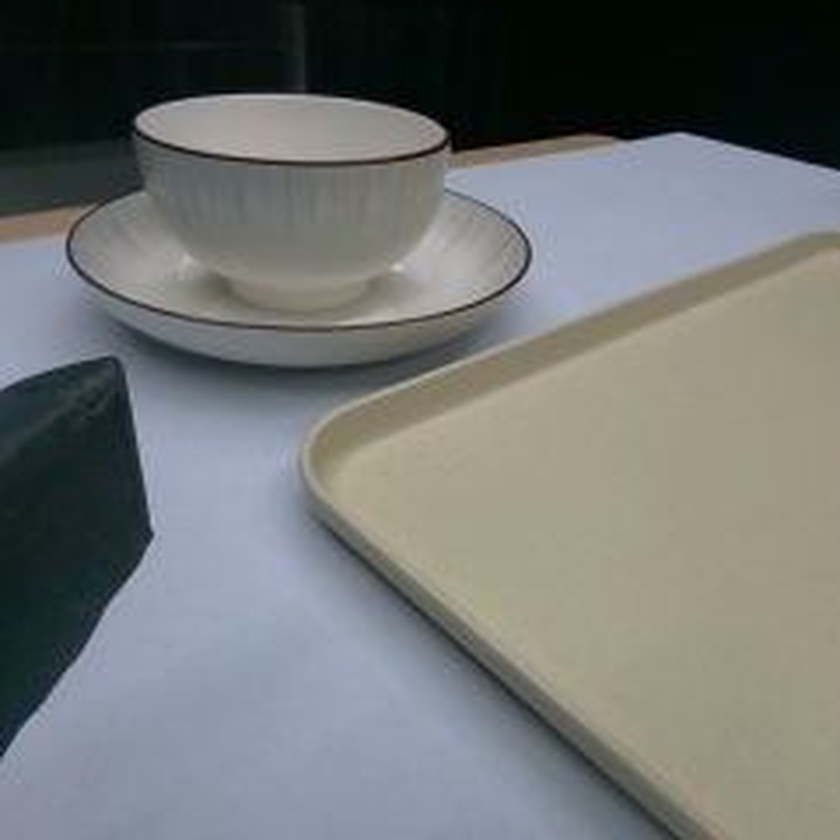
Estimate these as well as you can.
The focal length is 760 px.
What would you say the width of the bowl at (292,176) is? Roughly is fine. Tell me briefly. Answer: 0.10 m
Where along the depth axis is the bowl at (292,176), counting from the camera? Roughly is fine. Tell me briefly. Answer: Looks like 0.24 m.
